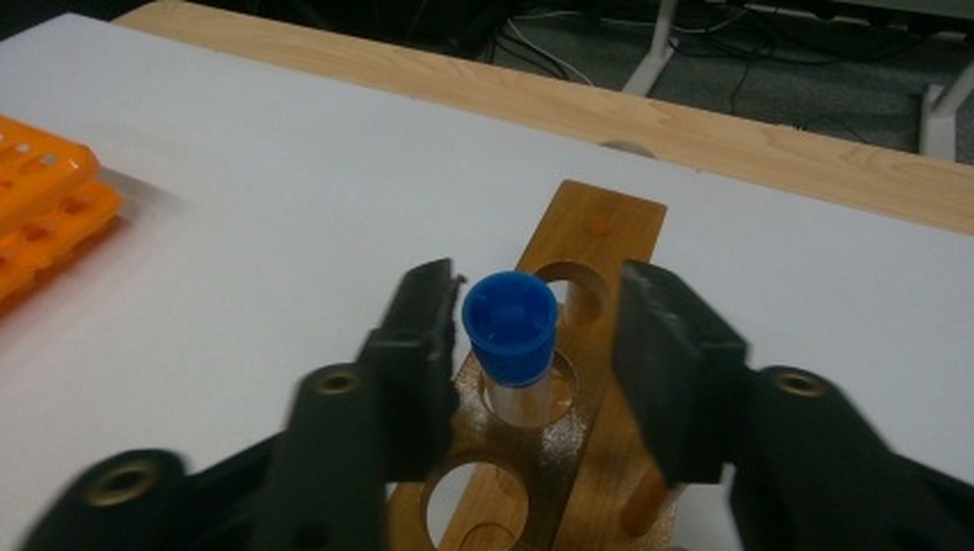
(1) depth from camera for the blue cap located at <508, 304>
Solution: approximately 7.5 cm
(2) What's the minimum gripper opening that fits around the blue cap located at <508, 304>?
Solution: approximately 1.2 cm
